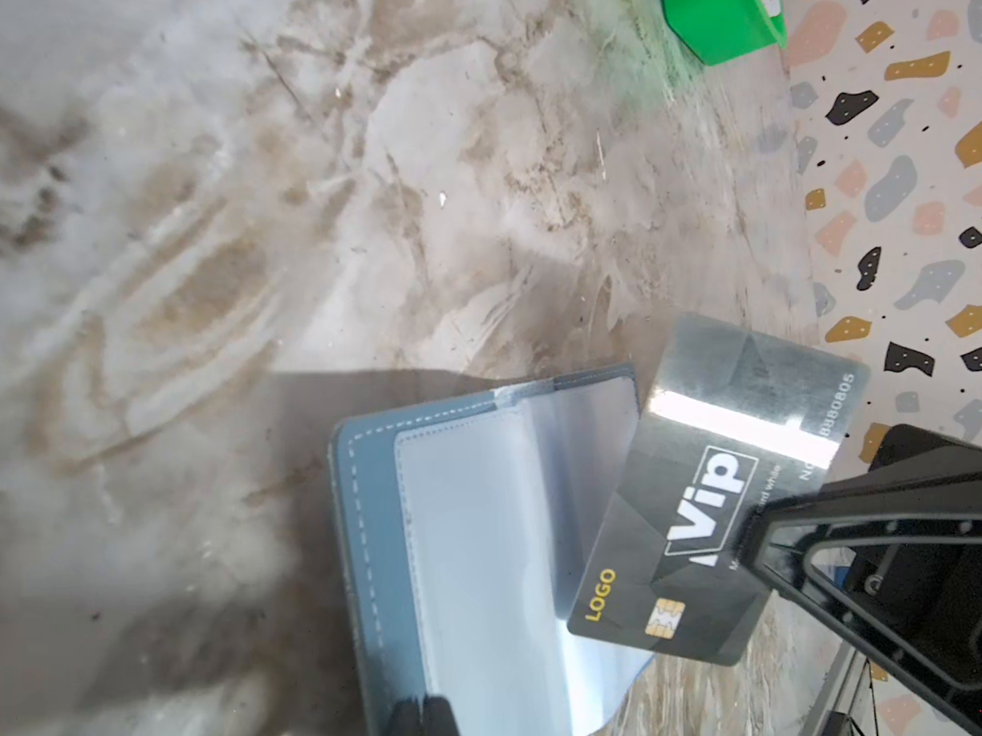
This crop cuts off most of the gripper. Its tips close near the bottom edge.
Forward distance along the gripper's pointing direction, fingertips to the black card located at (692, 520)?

5.3 centimeters

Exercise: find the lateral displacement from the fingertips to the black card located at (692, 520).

right 7.1 centimeters

